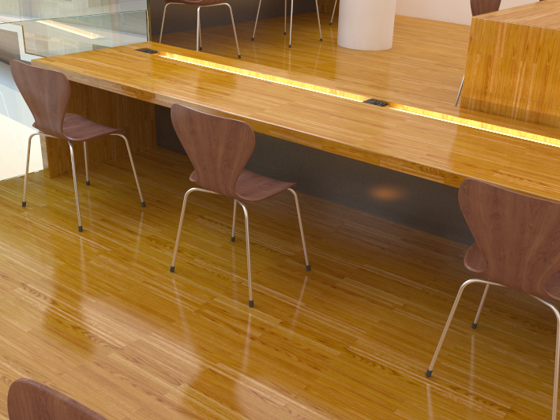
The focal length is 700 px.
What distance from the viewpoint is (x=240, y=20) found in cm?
614

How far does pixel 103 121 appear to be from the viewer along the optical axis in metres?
3.86

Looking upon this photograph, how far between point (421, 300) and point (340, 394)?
67 cm

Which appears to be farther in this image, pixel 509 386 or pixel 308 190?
pixel 308 190

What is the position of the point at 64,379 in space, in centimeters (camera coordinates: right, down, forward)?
(-66, 52, 219)

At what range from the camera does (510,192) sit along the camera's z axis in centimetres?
185

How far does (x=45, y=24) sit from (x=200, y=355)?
2.07m

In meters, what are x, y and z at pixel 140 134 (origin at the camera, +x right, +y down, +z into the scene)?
(-0.80, -0.43, 4.09)

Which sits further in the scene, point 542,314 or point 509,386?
point 542,314

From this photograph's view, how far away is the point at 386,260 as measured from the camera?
9.70 ft

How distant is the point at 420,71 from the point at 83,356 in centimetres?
315

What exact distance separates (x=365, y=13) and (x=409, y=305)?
122 inches

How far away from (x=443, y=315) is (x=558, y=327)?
67 cm

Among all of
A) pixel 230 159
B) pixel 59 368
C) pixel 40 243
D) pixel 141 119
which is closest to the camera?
pixel 59 368

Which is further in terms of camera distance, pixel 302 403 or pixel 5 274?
pixel 5 274

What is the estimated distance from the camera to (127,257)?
2922mm

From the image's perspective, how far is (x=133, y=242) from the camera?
3.05m

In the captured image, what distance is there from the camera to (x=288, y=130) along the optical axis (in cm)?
260

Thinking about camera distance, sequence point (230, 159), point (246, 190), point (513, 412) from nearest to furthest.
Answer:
point (513, 412)
point (230, 159)
point (246, 190)

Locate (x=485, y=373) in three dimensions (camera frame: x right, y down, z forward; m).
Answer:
(0.67, 0.53, 2.25)

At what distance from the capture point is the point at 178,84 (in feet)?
10.3

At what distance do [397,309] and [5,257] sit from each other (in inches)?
62.2

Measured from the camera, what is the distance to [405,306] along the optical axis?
2615 millimetres
